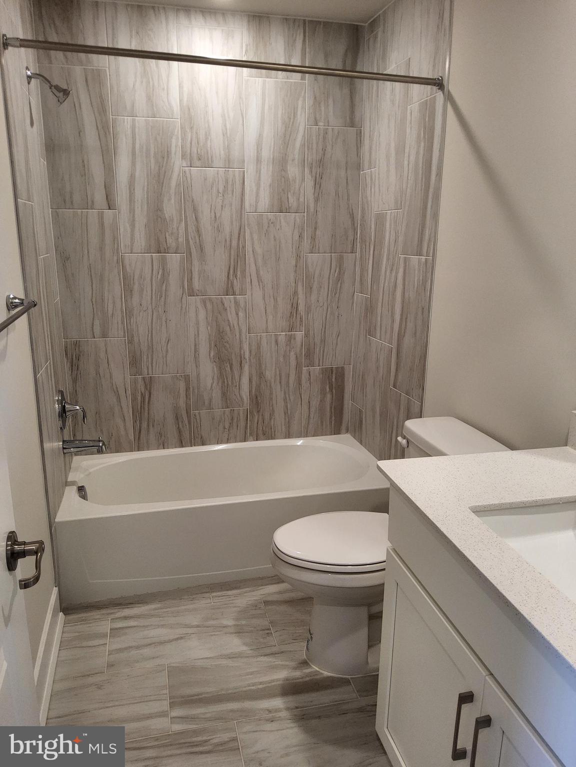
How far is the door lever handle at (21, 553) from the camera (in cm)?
90.0
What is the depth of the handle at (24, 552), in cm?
90.0
